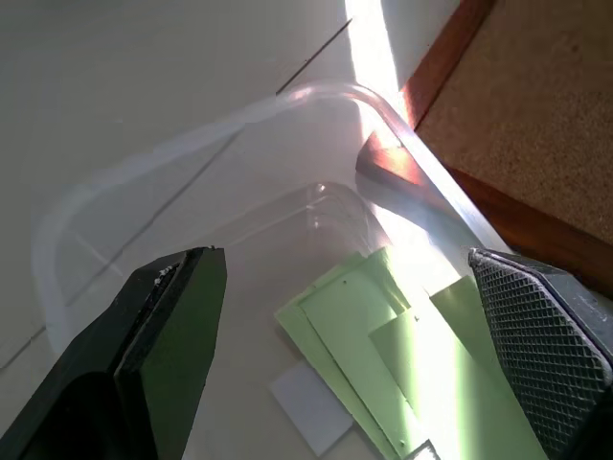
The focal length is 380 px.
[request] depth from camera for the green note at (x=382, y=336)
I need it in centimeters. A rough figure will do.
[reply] 16 cm or so.
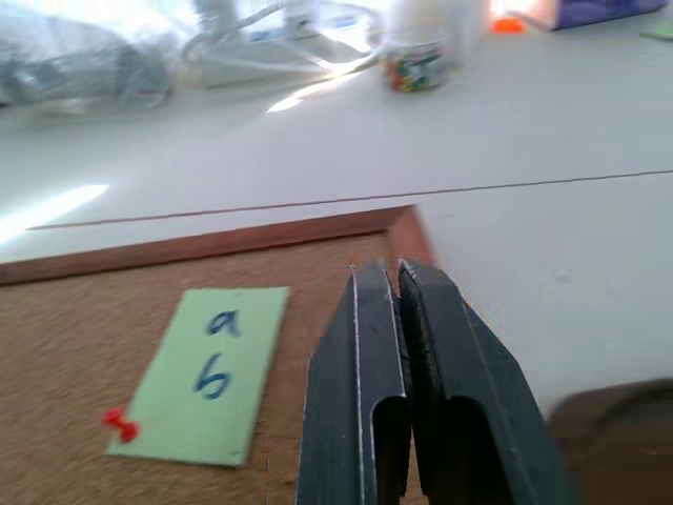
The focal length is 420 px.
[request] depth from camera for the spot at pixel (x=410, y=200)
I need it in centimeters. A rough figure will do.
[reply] 26 cm or so.
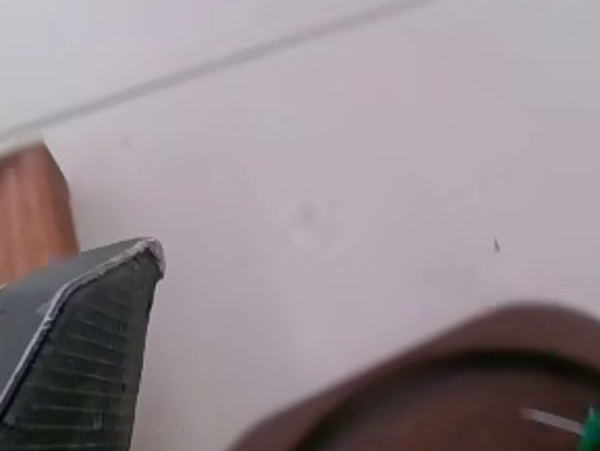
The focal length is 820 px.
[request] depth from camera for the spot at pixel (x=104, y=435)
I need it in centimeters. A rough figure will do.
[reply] 8 cm or so.
